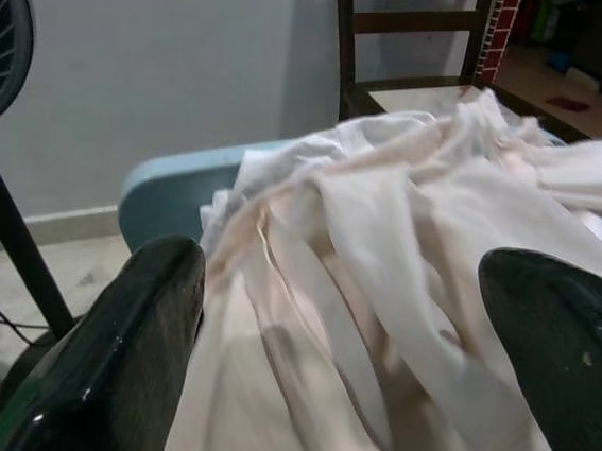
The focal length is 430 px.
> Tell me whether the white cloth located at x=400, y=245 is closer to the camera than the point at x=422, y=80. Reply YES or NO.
YES
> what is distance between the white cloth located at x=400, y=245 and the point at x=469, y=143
11.1 cm
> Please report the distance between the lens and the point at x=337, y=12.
99.6 cm
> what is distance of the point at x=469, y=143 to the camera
21.3 cm
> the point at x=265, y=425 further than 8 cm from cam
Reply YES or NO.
YES
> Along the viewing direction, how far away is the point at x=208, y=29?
94.8 cm
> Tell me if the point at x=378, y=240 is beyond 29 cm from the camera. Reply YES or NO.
NO
